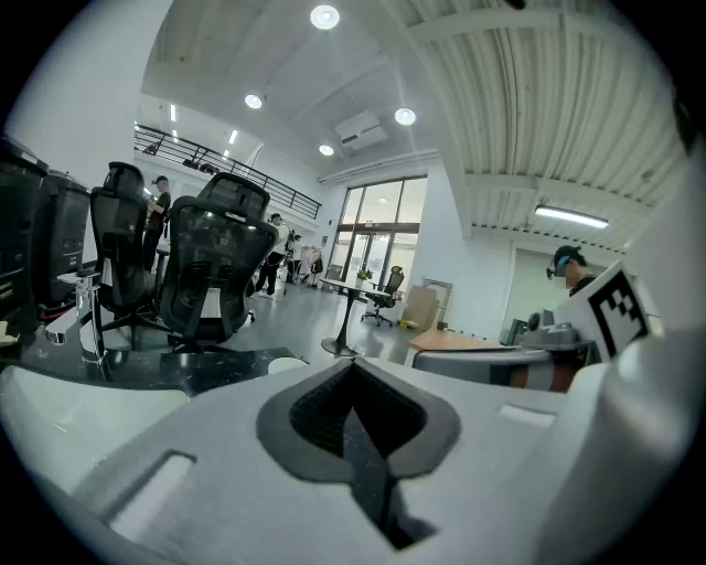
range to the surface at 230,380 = 0.27 metres
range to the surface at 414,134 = 3.59 metres
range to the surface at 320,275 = 5.72 metres
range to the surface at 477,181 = 1.82 metres
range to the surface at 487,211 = 2.57 metres
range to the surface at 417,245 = 4.15 metres
